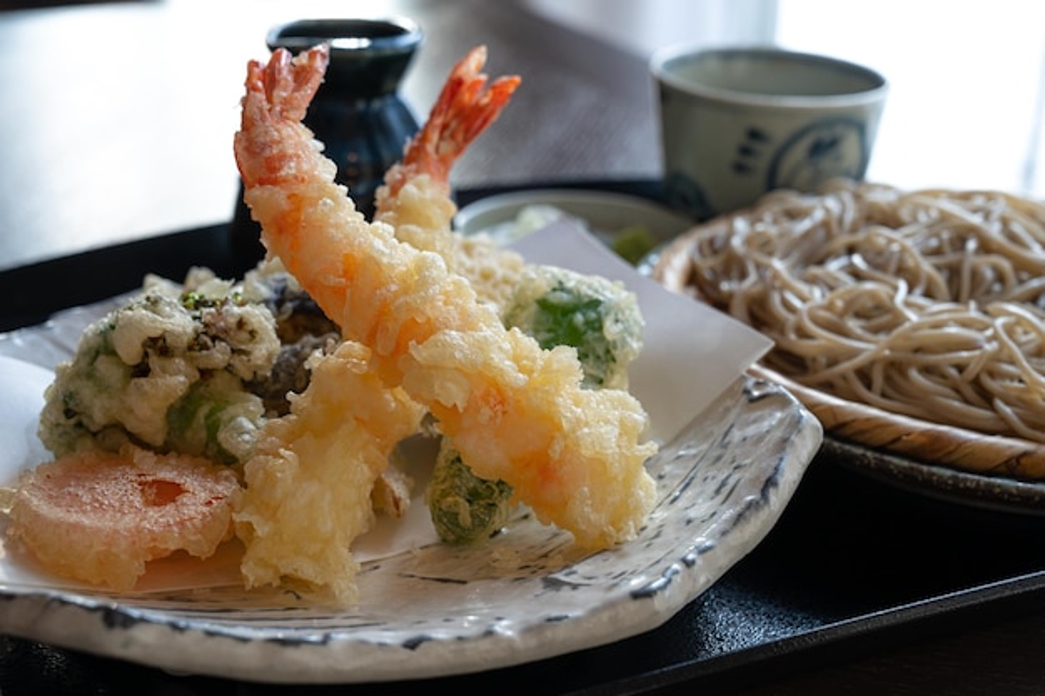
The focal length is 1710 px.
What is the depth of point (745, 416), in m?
0.467
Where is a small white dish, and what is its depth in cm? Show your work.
Location: (573, 207)
Edges: (458, 211), (693, 222)
Size in the image = √((693 - 458)² + (222 - 211)²) = 235 px
True size ≈ 8.9 cm
Distance from the camera = focal length · true size / size in the image = 1710 · 8.9 / 235 = 64.8 cm
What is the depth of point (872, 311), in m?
0.546
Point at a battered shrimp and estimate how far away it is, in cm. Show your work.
Location: (441, 327)
Edges: (246, 87), (631, 533)
Size in the image = √((631 - 246)² + (533 - 87)²) = 589 px
True size ≈ 14.7 cm
Distance from the camera = focal length · true size / size in the image = 1710 · 14.7 / 589 = 42.7 cm
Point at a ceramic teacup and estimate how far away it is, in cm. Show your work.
Location: (760, 122)
Edges: (661, 132), (882, 109)
Size in the image = √((882 - 661)² + (132 - 109)²) = 222 px
True size ≈ 8.2 cm
Distance from the camera = focal length · true size / size in the image = 1710 · 8.2 / 222 = 63.2 cm
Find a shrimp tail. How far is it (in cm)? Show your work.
Location: (454, 121)
Edges: (394, 194), (484, 47)
Size in the image = √((484 - 394)² + (194 - 47)²) = 172 px
True size ≈ 4.9 cm
Distance from the camera = focal length · true size / size in the image = 1710 · 4.9 / 172 = 48.7 cm
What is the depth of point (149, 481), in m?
0.432
